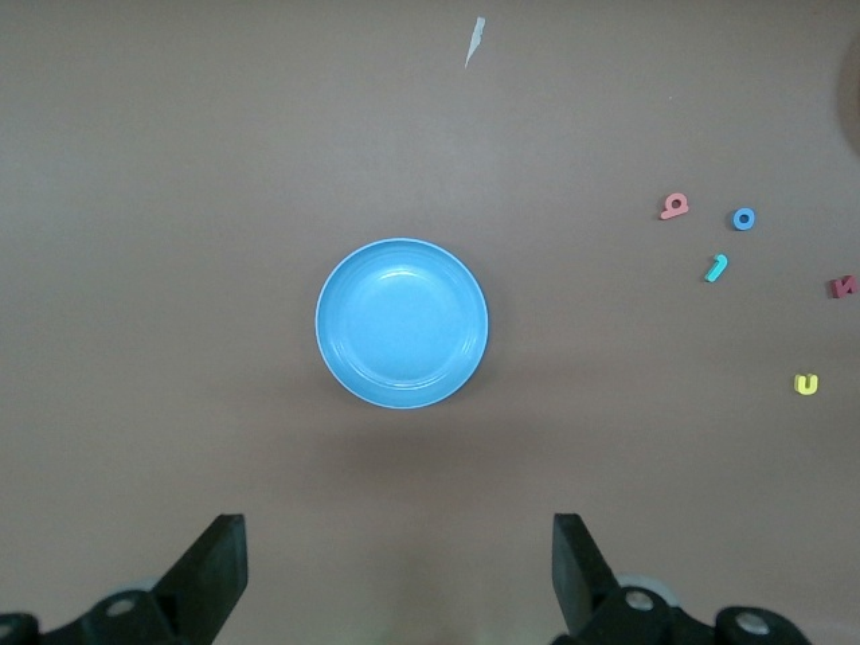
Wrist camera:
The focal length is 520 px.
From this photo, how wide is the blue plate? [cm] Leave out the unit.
19.6
